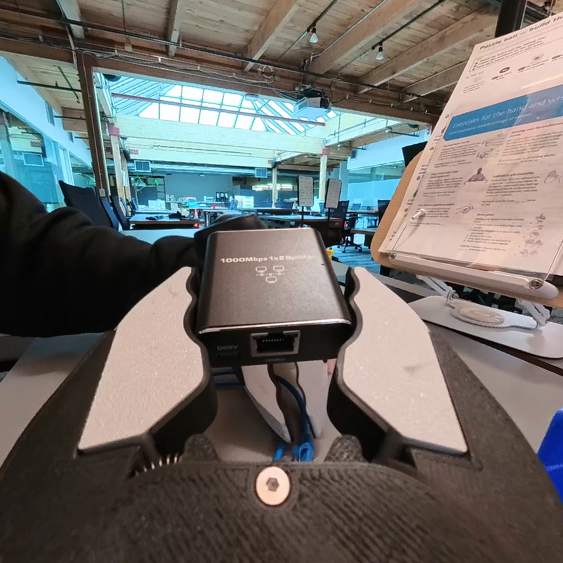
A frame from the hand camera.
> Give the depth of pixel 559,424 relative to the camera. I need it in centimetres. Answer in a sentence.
From where the picture was taken, pixel 559,424 is about 12 cm away.
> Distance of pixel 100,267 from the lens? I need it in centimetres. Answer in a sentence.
The camera sees pixel 100,267 at a depth of 32 cm.
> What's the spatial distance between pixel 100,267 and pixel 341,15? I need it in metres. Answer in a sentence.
Pixel 100,267 and pixel 341,15 are 5.34 m apart.
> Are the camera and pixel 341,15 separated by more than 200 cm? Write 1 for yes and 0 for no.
1
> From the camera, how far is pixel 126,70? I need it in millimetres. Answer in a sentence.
Along the camera's viewing axis, pixel 126,70 is 4340 mm out.
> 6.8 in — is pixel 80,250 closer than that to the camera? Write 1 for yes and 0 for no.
0
